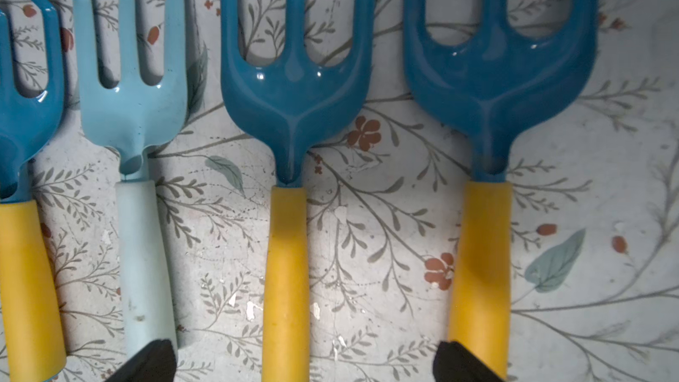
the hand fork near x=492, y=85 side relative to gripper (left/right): Right.
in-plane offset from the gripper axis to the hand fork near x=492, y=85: Right: 8cm and up: 7cm.
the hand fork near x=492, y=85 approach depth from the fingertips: 7cm.
